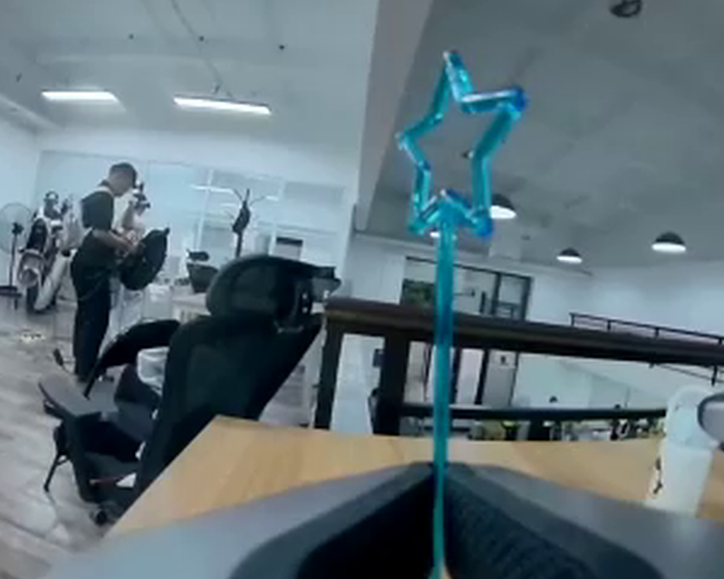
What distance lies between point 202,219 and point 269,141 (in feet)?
4.908

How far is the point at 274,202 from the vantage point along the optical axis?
529.7cm

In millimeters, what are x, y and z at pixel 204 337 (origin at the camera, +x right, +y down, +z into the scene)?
(-326, 99, 749)

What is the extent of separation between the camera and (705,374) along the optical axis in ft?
13.899

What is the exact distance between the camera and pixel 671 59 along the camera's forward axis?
219.2 centimetres

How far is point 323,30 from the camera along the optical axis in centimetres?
358.4

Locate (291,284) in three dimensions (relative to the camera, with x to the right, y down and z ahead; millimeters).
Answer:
(-163, -11, 858)

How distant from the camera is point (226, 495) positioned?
452 millimetres

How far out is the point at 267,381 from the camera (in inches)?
40.31

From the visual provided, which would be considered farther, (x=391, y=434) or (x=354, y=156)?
(x=354, y=156)

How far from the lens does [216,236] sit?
519.9 centimetres

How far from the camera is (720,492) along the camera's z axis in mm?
424

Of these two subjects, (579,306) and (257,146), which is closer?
(257,146)

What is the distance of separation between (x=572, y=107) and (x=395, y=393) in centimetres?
423.2

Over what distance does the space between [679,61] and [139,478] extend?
14.491 feet

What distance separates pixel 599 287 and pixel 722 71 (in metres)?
4.477

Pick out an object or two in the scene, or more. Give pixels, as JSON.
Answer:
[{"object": "outlined star", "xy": [458, 151]}]

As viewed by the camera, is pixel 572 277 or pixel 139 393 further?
pixel 572 277
